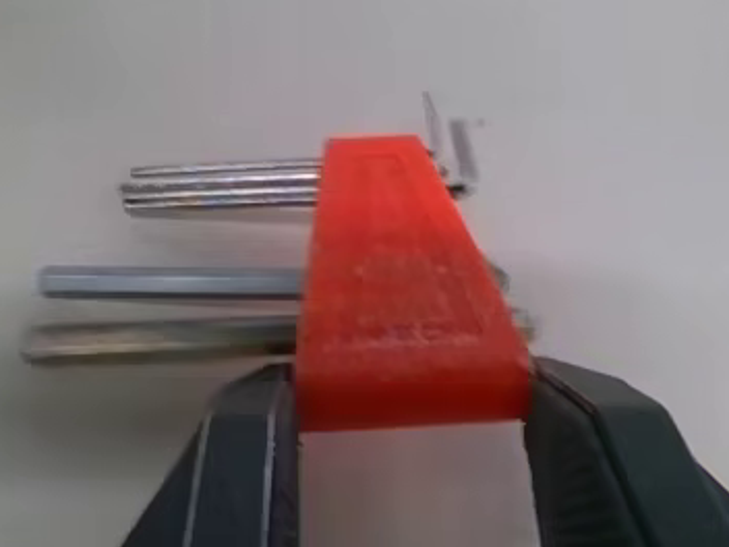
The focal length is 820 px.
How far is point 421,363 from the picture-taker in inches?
3.55

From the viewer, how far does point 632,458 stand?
7.1 cm

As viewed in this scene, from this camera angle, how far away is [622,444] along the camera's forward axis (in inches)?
2.88

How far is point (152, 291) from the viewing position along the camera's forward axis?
104 mm

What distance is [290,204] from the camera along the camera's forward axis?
0.12 meters

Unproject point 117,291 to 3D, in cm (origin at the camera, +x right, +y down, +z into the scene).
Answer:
(-3.2, 0.2, 10.3)

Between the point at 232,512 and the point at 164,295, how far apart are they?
0.04 m

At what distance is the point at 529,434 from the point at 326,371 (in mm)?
24

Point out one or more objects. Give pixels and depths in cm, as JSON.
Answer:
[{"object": "hex key holder", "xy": [406, 293], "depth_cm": 9.8}]

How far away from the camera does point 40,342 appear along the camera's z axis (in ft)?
0.34

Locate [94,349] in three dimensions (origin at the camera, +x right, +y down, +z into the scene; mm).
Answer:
(-34, 10, 102)

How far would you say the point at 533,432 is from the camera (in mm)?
91

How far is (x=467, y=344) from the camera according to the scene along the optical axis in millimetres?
93

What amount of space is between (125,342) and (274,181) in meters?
0.03

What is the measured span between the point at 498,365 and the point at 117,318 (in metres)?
0.05
